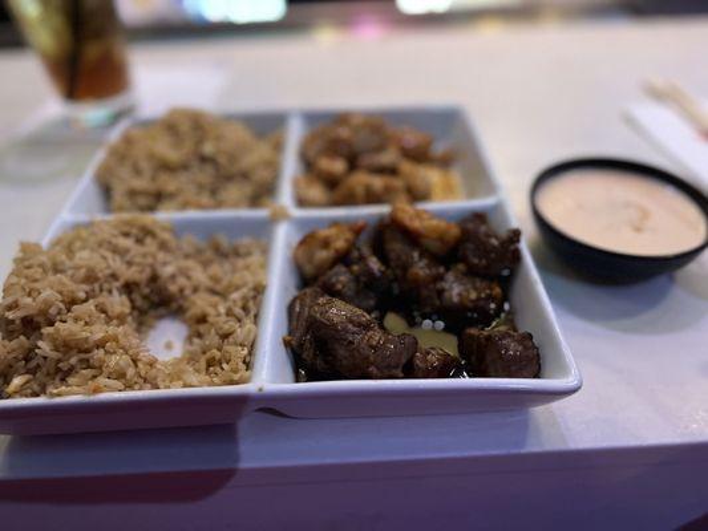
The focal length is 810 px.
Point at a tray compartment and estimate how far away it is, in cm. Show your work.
Location: (416, 390)
Opposite edges: (267, 340), (567, 351)
Apparent size = sqrt((567 - 267)**2 + (351 - 340)**2) = 300 px
Actual size ~ 11.1 cm
Depth = focal length * actual size / apparent size = 810 * 11.1 / 300 = 30.0 cm
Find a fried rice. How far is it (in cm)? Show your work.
Location: (190, 165)
Opposite edges: (97, 170), (279, 159)
Apparent size = sqrt((279 - 97)**2 + (170 - 159)**2) = 182 px
Actual size ~ 10.1 cm
Depth = focal length * actual size / apparent size = 810 * 10.1 / 182 = 45.0 cm
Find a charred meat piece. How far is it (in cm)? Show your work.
Location: (355, 343)
Opposite edges: (308, 323), (407, 363)
Apparent size = sqrt((407 - 308)**2 + (363 - 323)**2) = 107 px
Actual size ~ 4.1 cm
Depth = focal length * actual size / apparent size = 810 * 4.1 / 107 = 31.0 cm
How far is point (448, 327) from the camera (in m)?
0.358
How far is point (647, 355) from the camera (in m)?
0.344
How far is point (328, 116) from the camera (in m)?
0.505
